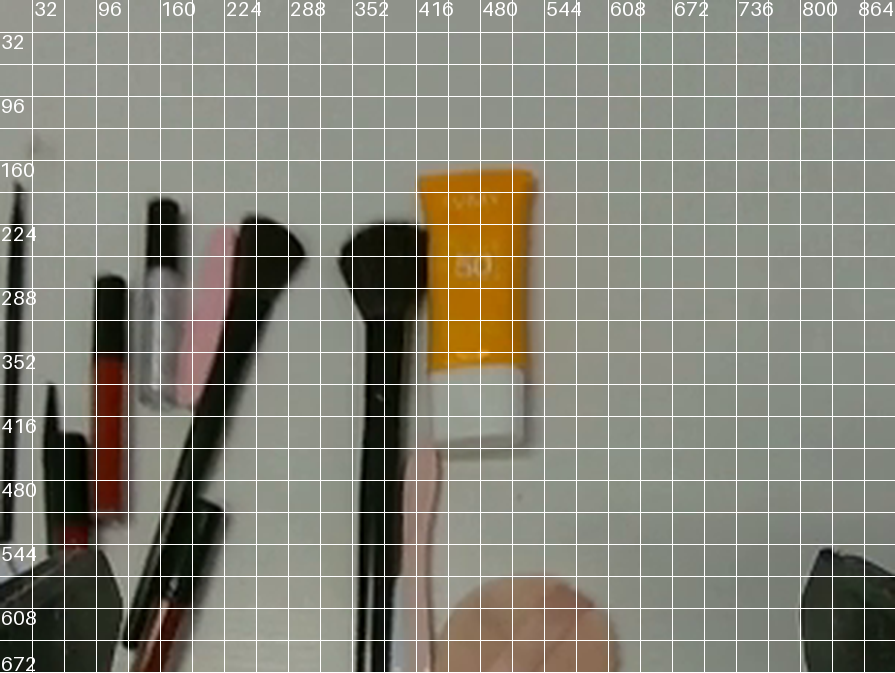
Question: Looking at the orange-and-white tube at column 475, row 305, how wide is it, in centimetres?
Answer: approximately 3.6 cm

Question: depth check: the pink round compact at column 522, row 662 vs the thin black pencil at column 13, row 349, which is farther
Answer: the thin black pencil

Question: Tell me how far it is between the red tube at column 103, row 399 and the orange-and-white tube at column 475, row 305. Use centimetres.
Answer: approximately 14.7 cm

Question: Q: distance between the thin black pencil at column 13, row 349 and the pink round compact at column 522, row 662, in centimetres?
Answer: approximately 24.4 cm

